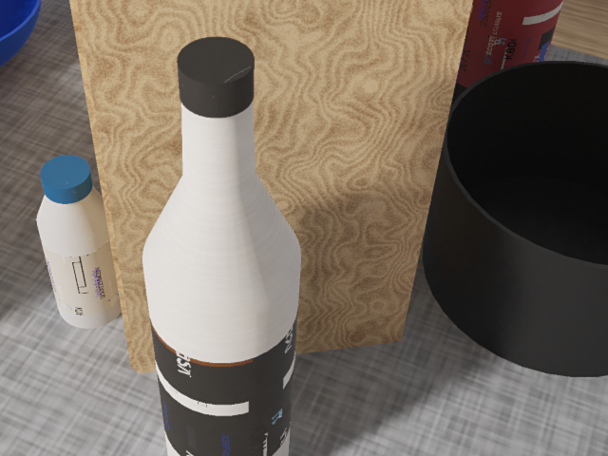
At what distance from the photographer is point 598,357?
605mm

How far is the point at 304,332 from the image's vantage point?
607 mm

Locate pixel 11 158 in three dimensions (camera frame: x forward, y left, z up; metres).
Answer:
(0.742, 0.240, 0.057)

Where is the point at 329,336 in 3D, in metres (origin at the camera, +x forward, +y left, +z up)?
(0.616, -0.017, -0.073)

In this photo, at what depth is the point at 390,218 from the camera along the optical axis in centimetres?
53.8

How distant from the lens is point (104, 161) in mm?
464

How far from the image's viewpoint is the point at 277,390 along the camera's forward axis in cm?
48.0

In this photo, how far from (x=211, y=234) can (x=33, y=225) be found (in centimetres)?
34.2

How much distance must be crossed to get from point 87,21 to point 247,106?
3.78 inches

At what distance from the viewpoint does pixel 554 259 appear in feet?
1.783

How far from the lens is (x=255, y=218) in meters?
0.399

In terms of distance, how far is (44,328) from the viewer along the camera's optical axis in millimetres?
629

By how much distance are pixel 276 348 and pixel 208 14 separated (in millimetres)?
163

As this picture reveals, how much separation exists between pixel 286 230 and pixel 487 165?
1.125 ft

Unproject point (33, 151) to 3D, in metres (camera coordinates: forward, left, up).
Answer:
(0.748, 0.224, 0.063)

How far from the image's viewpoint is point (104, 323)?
63.1 cm

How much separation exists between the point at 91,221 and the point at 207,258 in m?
0.190

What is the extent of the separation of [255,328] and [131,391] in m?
0.206
